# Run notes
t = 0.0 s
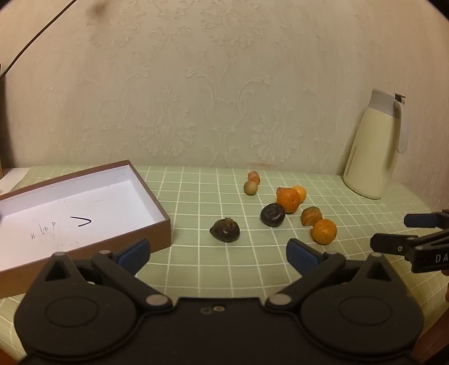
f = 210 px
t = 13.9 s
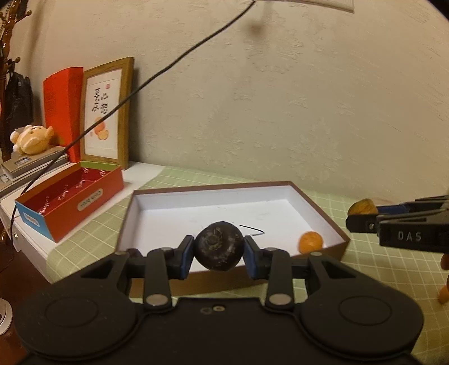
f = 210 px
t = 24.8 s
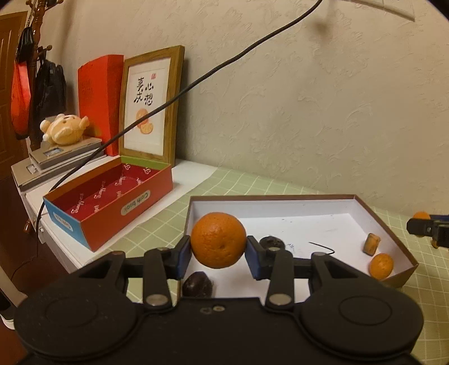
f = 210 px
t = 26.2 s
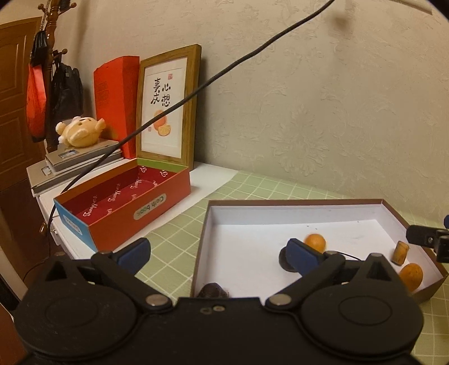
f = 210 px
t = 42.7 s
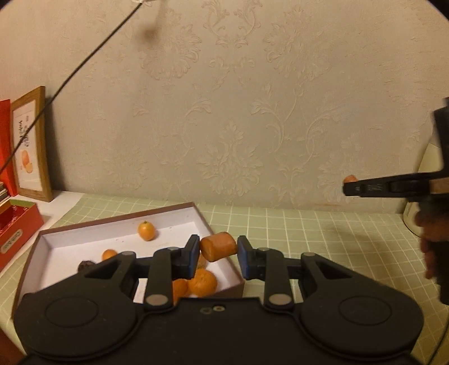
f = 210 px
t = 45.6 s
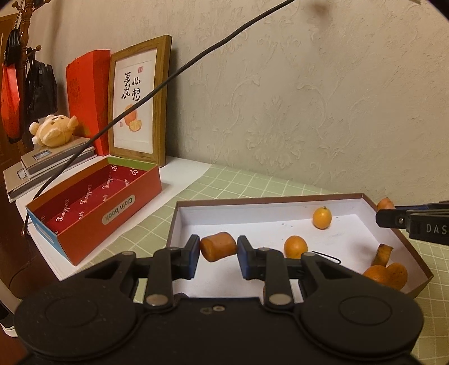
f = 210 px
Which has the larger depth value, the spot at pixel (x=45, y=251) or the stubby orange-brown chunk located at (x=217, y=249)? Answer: Probably the spot at pixel (x=45, y=251).
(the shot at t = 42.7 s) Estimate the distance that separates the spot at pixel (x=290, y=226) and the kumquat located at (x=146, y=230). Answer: Just about 0.275m.
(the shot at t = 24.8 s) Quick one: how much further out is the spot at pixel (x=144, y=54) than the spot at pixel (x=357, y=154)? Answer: by 0.104m
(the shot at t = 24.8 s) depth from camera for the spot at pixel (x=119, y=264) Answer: The spot at pixel (x=119, y=264) sits about 0.082m away.
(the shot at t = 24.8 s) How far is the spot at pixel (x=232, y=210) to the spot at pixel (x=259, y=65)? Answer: About 0.349m.
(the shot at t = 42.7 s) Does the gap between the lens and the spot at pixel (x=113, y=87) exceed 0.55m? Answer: No.
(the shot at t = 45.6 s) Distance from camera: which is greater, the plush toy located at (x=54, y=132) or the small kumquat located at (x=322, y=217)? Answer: The plush toy is farther.
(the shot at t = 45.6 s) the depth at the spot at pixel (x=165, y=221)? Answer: 0.338m.
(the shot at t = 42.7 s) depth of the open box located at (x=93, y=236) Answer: Somewhere near 0.341m.
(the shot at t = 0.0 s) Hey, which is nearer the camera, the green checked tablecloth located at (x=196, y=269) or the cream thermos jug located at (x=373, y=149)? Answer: Should be the green checked tablecloth.
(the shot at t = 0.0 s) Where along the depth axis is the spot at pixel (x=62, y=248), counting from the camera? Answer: The depth is 0.226m.
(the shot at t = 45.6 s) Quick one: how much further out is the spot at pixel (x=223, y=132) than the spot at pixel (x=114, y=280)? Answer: The spot at pixel (x=223, y=132) is farther by 0.437m.
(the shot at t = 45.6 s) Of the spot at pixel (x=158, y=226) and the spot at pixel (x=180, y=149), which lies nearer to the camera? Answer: The nearer one is the spot at pixel (x=158, y=226).
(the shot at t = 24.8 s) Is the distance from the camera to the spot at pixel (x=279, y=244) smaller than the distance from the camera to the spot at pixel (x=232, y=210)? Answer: Yes.
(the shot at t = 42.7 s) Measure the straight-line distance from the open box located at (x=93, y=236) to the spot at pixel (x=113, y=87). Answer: I'd say 0.337m.
